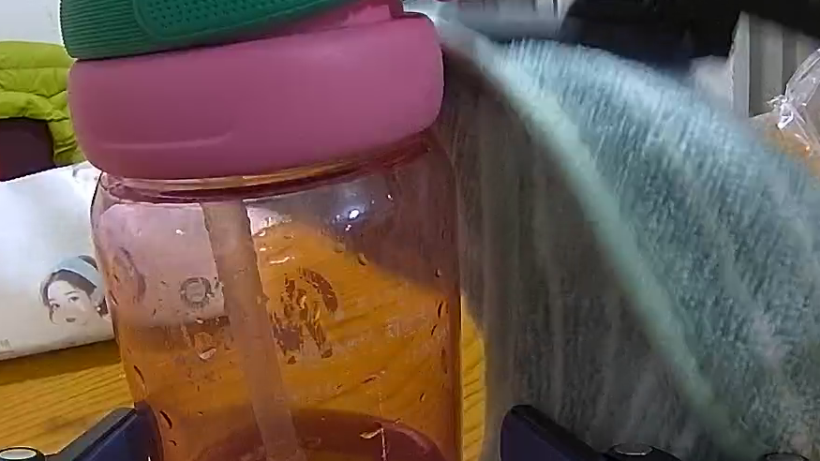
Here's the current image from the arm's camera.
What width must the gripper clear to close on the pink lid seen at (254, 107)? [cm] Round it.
2 centimetres or so.
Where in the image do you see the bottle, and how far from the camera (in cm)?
(293, 302), 10 centimetres
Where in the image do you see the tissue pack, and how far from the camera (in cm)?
(1, 284), 31 centimetres
